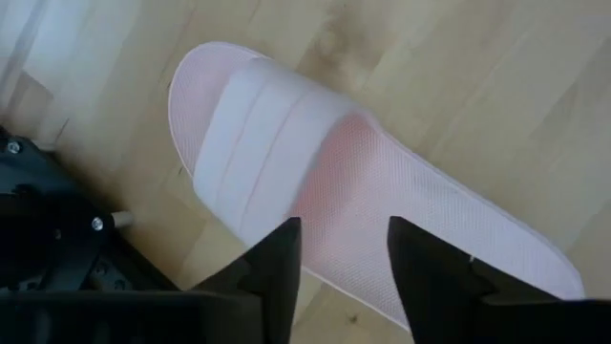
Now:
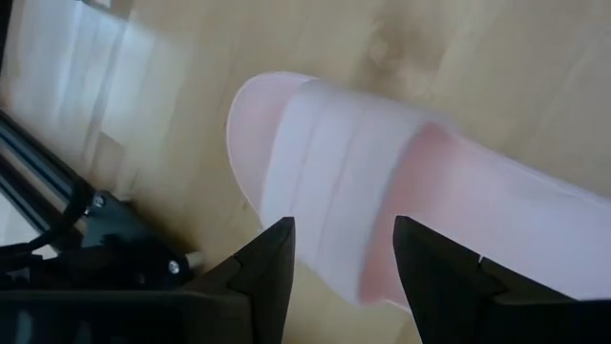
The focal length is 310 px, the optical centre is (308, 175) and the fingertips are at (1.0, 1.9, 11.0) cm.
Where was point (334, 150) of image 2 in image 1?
[270, 127]
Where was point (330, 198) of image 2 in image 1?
[261, 170]
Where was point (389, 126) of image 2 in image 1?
[318, 112]
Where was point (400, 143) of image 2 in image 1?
[328, 129]
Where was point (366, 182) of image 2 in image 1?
[294, 159]
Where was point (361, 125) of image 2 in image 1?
[297, 108]
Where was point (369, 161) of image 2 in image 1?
[300, 141]
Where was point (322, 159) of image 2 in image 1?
[258, 133]
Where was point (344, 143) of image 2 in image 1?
[279, 122]
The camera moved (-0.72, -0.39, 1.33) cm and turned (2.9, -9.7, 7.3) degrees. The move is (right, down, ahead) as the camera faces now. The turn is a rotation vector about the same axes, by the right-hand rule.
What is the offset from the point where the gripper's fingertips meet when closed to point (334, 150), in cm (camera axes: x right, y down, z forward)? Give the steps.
Same point in image 1: (270, 127)
Lens distortion: small
Corrected for the turn = (270, 127) rotated by (-2.9, 9.7, -7.3) degrees = (318, 145)
Shift in x = 318 − 334 = -16 px
Pixels from centre = 318 − 308 = 10 px
Depth = (focal length × move right − pixels from centre × move ahead) ÷ shift = (310 × (-0.72) − 10 × 1.33) ÷ (-16) = (-223.2 − 13.3) ÷ (-16) = -236.5 ÷ (-16) = 14.8 cm
Right of the camera = (x − centre x) × depth ÷ focal length = (334 − 308) × 14.8 ÷ 310 = 1.2 cm
Down from the camera = (y − centre y) × depth ÷ focal length = (150 − 175) × 14.8 ÷ 310 = -1.2 cm
From the fingertips = (right, down, depth) − fingertips = (1.2, -1.2, 14.8) − (1.0, 1.9, 11.0) = (0.2, -3.1, 3.8) cm
Between the fingers? no
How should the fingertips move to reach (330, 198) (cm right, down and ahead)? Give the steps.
Same point in image 1: (261, 170)
Lens distortion: small
Corrected for the turn = (261, 170) rotated by (-2.9, 9.7, -7.3) degrees = (314, 188)
Shift in x = 314 − 330 = -16 px
Pixels from centre = 314 − 308 = 6 px
Depth = (focal length × move right − pixels from centre × move ahead) ÷ shift = (310 × (-0.72) − 6 × 1.33) ÷ (-16) = (-223.2 − 7.98) ÷ (-16) = -231.18 ÷ (-16) = 14.4 cm
Right of the camera = (x − centre x) × depth ÷ focal length = (330 − 308) × 14.4 ÷ 310 = 1.0 cm
Down from the camera = (y − centre y) × depth ÷ focal length = (198 − 175) × 14.4 ÷ 310 = 1.1 cm
From the fingertips = (right, down, depth) − fingertips = (1.0, 1.1, 14.4) − (1.0, 1.9, 11.0) = (0.0, -0.8, 3.4) cm
Between the fingers? no
